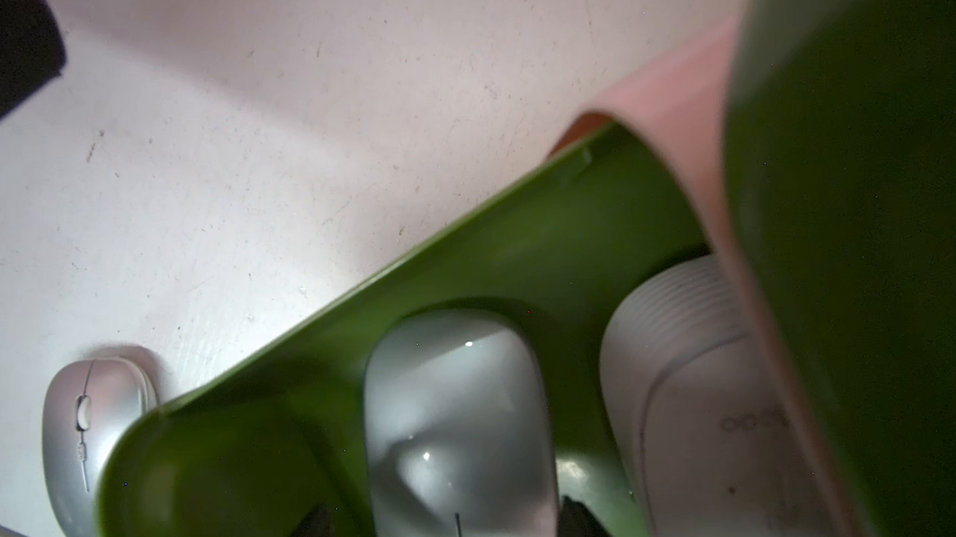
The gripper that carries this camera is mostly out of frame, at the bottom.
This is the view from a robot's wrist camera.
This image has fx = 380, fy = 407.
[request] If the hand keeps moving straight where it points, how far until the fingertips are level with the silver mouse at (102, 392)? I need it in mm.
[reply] Around 89 millimetres.
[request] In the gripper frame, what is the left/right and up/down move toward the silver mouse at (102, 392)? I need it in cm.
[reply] Left: 18 centimetres / down: 3 centimetres.
